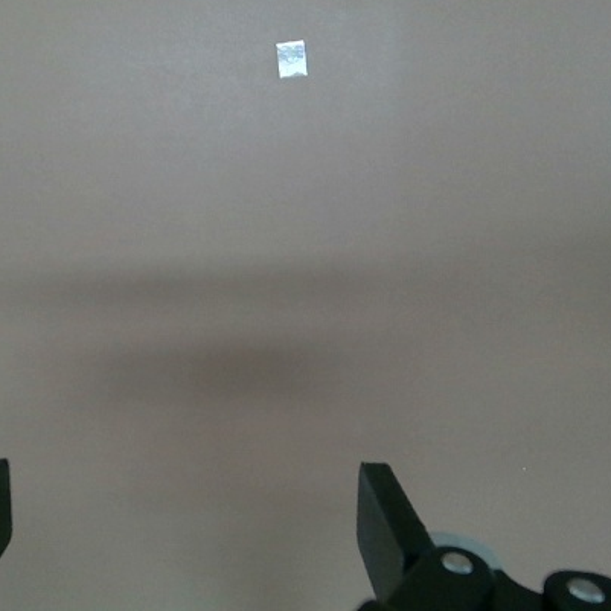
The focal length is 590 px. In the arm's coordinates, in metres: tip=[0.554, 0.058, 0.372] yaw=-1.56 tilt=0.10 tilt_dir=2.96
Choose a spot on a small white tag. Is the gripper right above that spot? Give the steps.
Small white tag: pixel (290, 51)
Spot straight below the gripper: (219, 242)
Gap right in the image ≈ 0.065 m
Gap up in the image ≈ 0.165 m
Image right, in the arm's axes = (cos(yaw), sin(yaw)) = (cos(-1.56), sin(-1.56)) = (0.011, -1.000)
Image up, in the arm's axes = (-sin(yaw), cos(yaw)) = (1.000, 0.011)
Move = gap right × image right + gap up × image up = 0.065 × (0.011, -1.000) + 0.165 × (1.000, 0.011) = (0.166, -0.063) m
Goal = tip + move = (0.554, 0.058) + (0.166, -0.063) = (0.720, -0.005) m
Distance to move = √(0.166² + (-0.063)²) = 0.178 m
Lined up (within 0.02 m)? 0.178 ≥ 0.02, so no
